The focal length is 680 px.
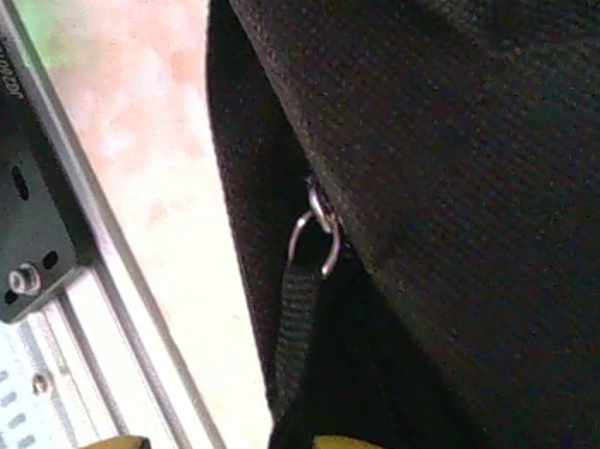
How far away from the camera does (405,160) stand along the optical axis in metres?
0.094

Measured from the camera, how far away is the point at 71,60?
25.6 centimetres

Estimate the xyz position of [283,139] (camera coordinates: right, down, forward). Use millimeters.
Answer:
(-3, -14, 111)

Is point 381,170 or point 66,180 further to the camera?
point 66,180

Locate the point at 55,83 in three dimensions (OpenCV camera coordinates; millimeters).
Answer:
(-99, -57, 263)

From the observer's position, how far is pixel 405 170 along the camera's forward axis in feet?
0.309

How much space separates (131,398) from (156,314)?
4.0 centimetres

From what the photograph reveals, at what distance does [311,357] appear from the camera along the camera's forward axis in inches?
3.90

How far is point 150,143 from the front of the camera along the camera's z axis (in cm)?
23.9

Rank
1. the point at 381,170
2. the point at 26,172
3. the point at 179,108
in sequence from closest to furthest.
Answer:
the point at 381,170
the point at 179,108
the point at 26,172

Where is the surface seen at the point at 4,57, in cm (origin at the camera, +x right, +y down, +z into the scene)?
(-12.6, -7.1, 27.4)

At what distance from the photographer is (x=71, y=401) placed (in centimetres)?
28.4

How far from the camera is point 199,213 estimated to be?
9.08 inches

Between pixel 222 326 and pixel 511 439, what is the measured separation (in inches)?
5.90

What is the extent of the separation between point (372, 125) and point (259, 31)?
2.1 cm

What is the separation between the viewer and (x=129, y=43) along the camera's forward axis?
0.238m

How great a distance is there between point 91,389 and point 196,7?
0.161 meters

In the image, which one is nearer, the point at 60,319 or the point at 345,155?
the point at 345,155

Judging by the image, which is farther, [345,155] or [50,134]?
[50,134]

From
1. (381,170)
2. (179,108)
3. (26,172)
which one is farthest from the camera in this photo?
(26,172)

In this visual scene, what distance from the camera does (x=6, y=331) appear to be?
0.304 meters

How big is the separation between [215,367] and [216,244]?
44 mm

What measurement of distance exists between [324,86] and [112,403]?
0.214 meters
